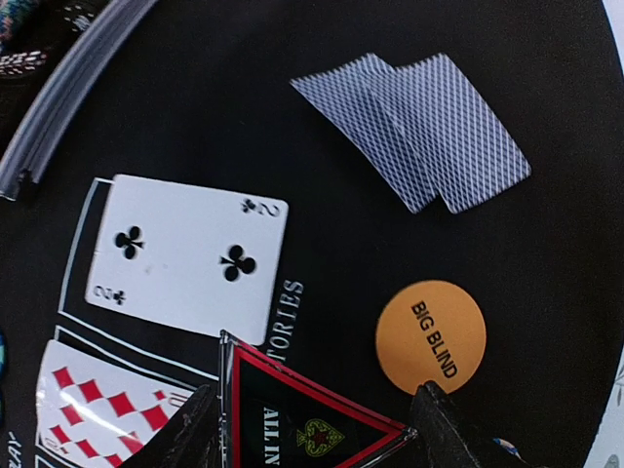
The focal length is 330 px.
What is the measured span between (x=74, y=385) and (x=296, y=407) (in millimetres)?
110

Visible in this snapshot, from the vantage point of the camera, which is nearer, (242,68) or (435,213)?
(435,213)

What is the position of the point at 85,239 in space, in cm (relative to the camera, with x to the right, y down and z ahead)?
(-11.3, 0.3, 13.8)

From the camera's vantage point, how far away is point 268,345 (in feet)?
0.411

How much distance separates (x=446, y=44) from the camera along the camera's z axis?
16.9 cm

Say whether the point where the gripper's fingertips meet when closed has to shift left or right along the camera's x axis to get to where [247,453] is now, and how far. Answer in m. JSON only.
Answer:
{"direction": "left", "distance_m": 0.021}

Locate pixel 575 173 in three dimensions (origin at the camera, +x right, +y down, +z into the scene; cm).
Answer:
(14.4, -3.3, 14.2)

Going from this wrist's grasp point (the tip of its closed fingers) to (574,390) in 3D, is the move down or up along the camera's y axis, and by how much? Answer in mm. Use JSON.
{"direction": "down", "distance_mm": 22}

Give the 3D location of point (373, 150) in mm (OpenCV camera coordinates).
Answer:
(26, -35, 140)

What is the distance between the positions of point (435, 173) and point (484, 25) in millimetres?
133

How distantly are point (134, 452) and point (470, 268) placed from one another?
16.6 centimetres

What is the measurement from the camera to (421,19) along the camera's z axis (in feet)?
0.580

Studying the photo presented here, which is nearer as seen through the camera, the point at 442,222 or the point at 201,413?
the point at 201,413

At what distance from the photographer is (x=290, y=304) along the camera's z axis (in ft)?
0.426

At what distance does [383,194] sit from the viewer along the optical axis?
0.142 m

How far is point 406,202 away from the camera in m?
0.133

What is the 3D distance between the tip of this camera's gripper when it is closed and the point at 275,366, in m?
0.018

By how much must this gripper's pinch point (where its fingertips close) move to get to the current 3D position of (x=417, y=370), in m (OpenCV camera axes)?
(0.040, 0.002, 0.027)

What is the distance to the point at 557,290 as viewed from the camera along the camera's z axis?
12.6 cm

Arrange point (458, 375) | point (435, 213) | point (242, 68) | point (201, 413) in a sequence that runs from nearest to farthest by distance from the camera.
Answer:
1. point (201, 413)
2. point (458, 375)
3. point (435, 213)
4. point (242, 68)

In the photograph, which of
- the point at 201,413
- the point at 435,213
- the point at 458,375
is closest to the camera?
the point at 201,413

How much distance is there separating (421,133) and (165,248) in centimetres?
12.7

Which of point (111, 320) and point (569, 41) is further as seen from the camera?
point (569, 41)

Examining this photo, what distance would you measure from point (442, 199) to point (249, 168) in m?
0.088

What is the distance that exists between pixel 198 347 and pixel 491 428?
0.424 ft

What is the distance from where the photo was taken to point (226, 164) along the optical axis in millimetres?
148

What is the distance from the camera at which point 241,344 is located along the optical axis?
9.7cm
